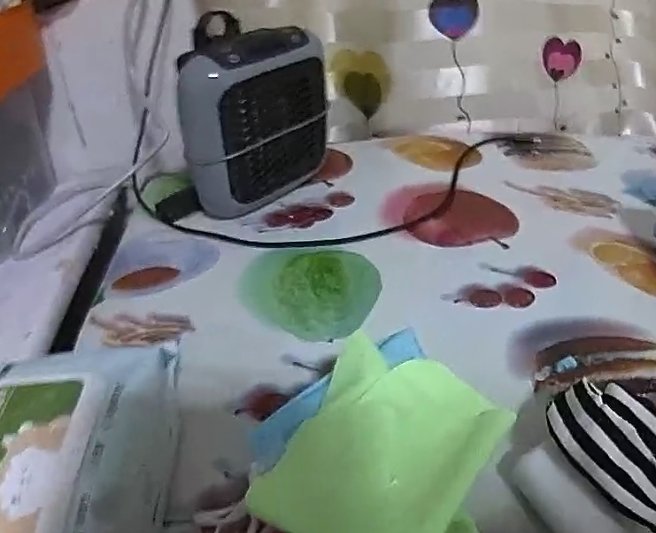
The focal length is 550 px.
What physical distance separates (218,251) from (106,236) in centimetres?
15.1

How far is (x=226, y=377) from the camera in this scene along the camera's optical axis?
0.915ft

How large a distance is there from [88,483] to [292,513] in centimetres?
7.1

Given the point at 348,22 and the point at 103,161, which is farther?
the point at 103,161

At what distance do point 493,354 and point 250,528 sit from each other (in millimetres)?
152

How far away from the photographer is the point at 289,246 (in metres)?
0.374

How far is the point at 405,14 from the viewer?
454mm

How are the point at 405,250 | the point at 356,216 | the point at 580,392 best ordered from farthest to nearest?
the point at 356,216 → the point at 405,250 → the point at 580,392

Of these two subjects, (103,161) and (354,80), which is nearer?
(354,80)

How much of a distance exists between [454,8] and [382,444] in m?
0.412

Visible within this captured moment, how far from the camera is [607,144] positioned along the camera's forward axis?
497 millimetres

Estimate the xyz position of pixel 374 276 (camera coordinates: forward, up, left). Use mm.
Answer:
(336, -6, -28)

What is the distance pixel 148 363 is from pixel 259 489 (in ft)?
0.256

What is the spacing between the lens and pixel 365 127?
0.533m

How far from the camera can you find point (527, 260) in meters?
0.337

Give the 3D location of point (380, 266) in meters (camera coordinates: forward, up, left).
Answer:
(0.344, 0.000, -0.033)

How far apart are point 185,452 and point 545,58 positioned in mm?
474

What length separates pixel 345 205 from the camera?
0.415 metres

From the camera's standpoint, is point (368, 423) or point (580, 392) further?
point (580, 392)

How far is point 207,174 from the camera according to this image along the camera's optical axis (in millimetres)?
380

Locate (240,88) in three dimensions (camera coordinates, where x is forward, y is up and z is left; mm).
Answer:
(350, 121, 59)

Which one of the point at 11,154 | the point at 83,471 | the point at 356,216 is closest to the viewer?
the point at 83,471

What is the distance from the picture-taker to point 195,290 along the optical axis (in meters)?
0.346
